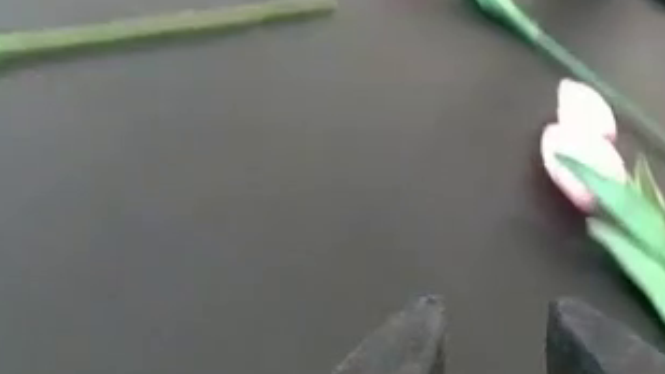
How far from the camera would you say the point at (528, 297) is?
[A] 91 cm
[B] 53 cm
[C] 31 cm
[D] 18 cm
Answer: C
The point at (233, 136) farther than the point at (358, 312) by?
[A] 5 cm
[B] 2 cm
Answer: A
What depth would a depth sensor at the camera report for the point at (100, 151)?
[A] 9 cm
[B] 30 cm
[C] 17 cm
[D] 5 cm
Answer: B
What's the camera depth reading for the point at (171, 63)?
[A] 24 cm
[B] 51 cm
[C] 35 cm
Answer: C
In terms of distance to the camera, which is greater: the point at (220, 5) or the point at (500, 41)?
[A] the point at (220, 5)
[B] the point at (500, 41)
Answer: B
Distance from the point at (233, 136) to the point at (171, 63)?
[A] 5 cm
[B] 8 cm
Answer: A
